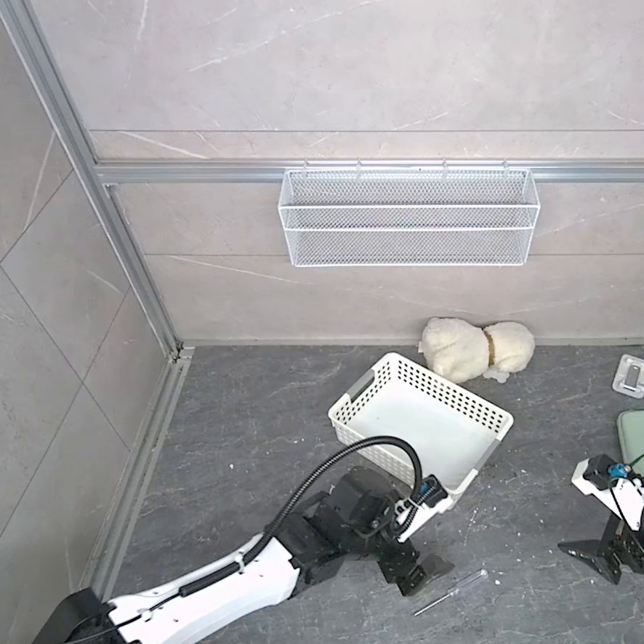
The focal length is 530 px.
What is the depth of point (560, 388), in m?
1.160
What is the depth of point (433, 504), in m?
0.701
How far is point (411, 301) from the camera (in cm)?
118.5
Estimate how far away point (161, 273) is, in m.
1.124
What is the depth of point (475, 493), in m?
0.990
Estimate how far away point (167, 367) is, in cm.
126.2
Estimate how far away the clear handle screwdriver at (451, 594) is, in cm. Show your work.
Physical span ≈ 13.7 cm
Opposite edges: (415, 615), (487, 572)
Span in pixels = √((487 − 415)² + (615 − 572)²) = 84 px
Distance from the camera = focal length × physical span ÷ span in pixels = 530 × 13.7 ÷ 84 = 86.4 cm
